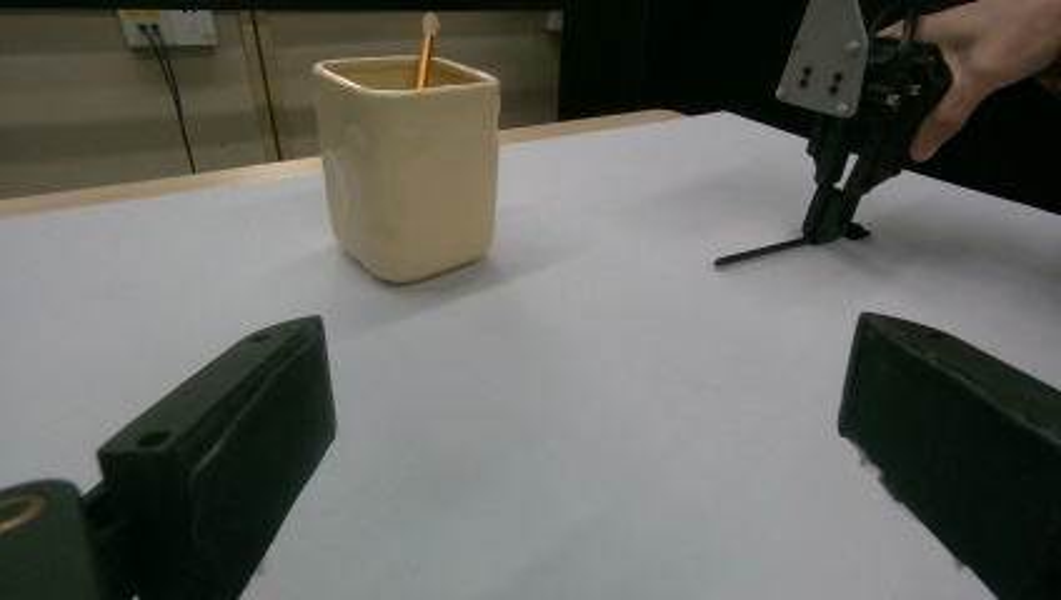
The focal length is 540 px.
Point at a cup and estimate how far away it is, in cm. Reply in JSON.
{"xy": [409, 171], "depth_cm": 27.4}
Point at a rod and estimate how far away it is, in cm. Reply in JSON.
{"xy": [761, 253], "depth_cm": 38.0}
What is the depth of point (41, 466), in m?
0.20
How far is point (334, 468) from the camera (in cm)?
20.9
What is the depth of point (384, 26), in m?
1.46
